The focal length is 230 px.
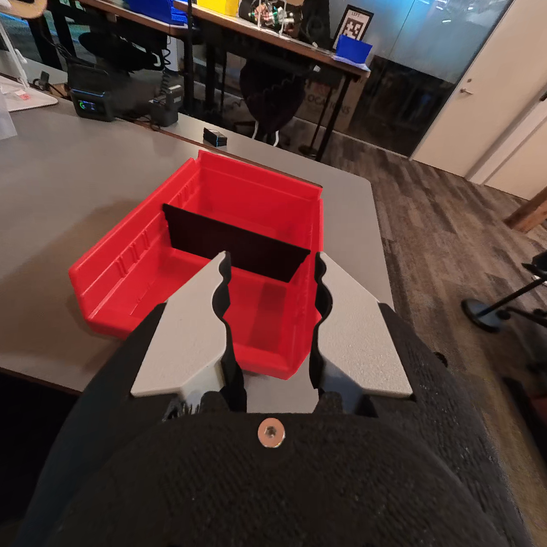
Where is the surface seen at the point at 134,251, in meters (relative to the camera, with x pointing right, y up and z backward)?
(-0.154, 0.024, -0.255)

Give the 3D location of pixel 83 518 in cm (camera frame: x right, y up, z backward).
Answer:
(-3.3, -4.2, -3.9)

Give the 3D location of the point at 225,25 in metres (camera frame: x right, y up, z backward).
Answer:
(-0.277, 1.426, -1.318)

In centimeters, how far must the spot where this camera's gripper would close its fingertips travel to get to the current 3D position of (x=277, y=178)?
27.0

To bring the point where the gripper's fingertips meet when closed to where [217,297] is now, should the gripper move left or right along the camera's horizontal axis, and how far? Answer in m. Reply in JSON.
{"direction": "left", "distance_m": 0.024}

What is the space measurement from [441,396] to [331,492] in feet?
0.13

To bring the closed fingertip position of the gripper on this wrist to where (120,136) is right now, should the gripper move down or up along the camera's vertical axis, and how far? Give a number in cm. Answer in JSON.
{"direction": "up", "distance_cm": 31.0}

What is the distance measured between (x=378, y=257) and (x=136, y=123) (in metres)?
0.70

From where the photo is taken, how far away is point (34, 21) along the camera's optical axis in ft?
4.92

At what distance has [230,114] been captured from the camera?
9.283ft

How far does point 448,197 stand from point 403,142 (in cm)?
120.2

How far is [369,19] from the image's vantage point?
6.233 ft

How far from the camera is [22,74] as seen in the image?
542 mm

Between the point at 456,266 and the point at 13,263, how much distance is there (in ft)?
7.86

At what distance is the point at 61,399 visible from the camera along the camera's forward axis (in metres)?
0.27

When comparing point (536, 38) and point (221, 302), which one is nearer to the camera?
point (221, 302)

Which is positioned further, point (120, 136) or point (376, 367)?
point (120, 136)

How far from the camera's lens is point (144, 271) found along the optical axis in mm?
284

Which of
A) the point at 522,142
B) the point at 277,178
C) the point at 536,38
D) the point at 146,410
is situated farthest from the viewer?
the point at 522,142

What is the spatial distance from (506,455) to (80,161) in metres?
1.75

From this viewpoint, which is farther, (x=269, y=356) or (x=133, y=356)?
(x=269, y=356)

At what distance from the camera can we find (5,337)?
0.23 metres

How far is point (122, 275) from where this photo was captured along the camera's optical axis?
0.797ft

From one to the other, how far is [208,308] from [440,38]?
4.27 m

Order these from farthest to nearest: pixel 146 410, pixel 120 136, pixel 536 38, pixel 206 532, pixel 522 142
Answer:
pixel 522 142, pixel 536 38, pixel 120 136, pixel 146 410, pixel 206 532

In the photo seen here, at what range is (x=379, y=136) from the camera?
348.3 cm

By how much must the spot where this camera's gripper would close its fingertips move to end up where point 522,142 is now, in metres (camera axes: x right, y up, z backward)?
(3.390, 1.778, -2.973)
